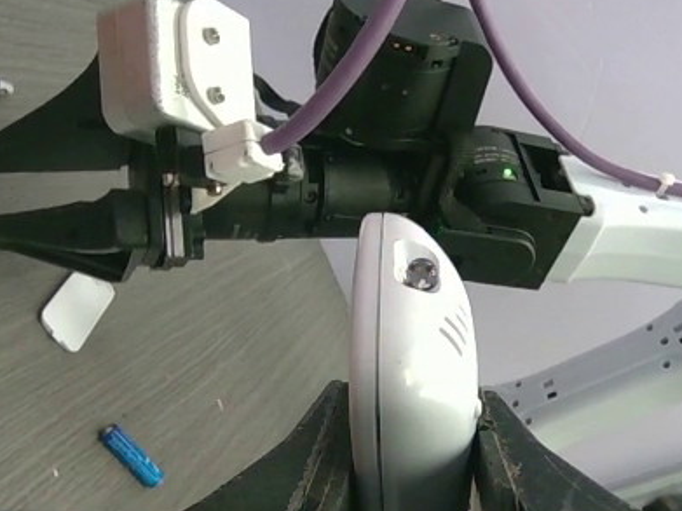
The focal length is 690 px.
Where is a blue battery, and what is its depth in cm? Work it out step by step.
Pixel: (117, 440)
Edges: (104, 427), (158, 484)
Span in the image = √((158 - 104)² + (484 - 427)²) = 79 px
True span ≈ 4.4 cm
Distance = focal length × true span / span in the image = 690 × 4.4 / 79 = 38.4 cm
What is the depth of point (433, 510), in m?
0.10
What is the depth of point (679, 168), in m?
0.78
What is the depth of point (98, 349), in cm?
37.8
